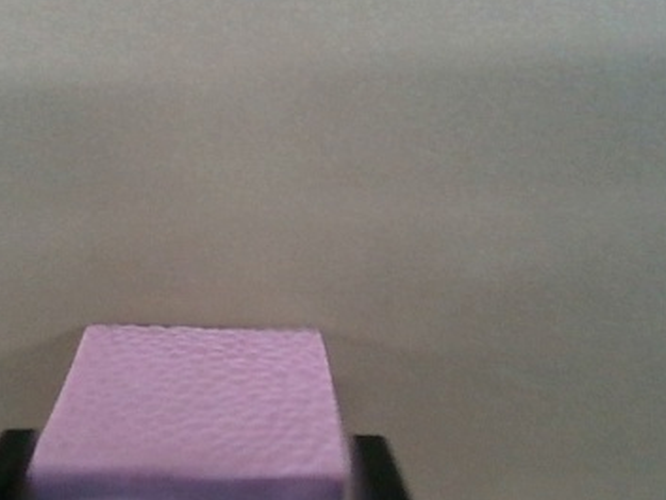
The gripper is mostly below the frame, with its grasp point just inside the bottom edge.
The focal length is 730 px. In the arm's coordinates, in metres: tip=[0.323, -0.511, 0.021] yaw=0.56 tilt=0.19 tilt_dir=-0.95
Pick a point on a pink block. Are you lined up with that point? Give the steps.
Pink block: at (195, 408)
Where the gripper would land: (193, 486)
Error right in the picture ≈ 0.002 m
Error up in the picture ≈ 0.026 m
Picture right, in the arm's axes = (cos(yaw), sin(yaw)) = (cos(0.56), sin(0.56)) = (0.847, 0.531)
Picture up, in the arm's axes = (-sin(yaw), cos(yaw)) = (-0.531, 0.847)
Move = error right × picture right + error up × picture up = 0.002 × (0.847, 0.531) + 0.026 × (-0.531, 0.847) = (-0.012, 0.023) m
Target = tip + move = (0.323, -0.511) + (-0.012, 0.023) = (0.311, -0.488) m
Distance to move = √((-0.012)² + 0.023²) = 0.026 m
Lined up (within 0.02 m)? 0.026 ≥ 0.02, so no
